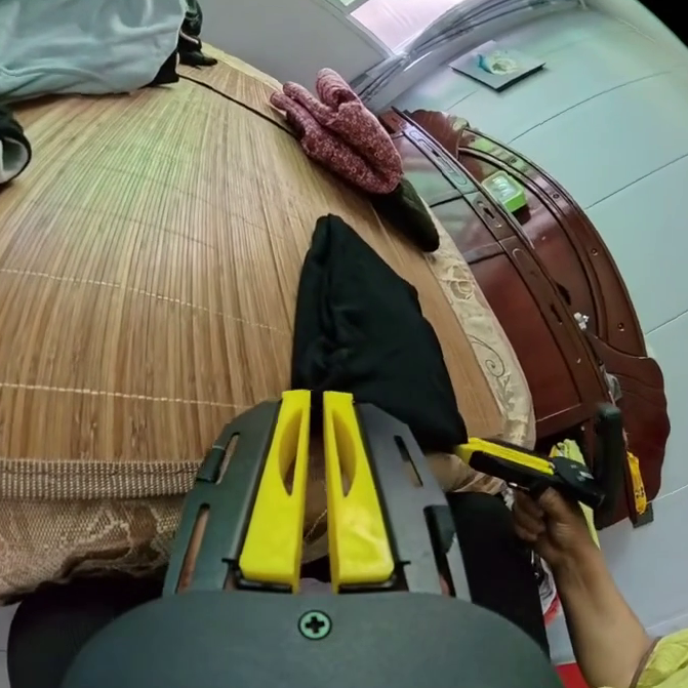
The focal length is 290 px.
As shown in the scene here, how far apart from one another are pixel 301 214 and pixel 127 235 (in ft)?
0.90

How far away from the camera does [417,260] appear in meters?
0.83

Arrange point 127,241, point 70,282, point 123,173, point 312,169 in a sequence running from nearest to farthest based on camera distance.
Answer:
point 70,282
point 127,241
point 123,173
point 312,169

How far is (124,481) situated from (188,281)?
0.14m

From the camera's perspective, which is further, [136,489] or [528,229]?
[528,229]

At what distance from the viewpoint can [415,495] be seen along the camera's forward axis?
0.07 meters

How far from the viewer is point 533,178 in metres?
1.13

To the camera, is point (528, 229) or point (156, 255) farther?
point (528, 229)

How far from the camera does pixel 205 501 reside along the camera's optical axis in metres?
0.07

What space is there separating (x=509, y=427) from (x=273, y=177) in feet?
2.54

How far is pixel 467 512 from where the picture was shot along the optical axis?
1.133 feet

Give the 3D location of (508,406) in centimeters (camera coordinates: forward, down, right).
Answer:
(72.9, 15.5, 46.0)

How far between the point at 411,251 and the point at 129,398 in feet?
2.76

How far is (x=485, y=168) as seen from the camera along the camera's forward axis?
1.27 metres

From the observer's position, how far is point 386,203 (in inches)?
30.78

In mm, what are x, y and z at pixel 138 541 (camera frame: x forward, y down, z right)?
(90, 87, -94)

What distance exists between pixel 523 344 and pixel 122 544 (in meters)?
1.05

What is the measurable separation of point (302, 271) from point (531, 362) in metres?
0.85

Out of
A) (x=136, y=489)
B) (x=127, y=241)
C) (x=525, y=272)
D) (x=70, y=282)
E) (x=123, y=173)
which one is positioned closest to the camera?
(x=136, y=489)

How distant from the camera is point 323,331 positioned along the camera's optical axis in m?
0.25

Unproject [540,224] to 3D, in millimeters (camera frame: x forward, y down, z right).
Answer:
(1068, -549, 849)

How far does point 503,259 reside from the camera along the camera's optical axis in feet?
3.27
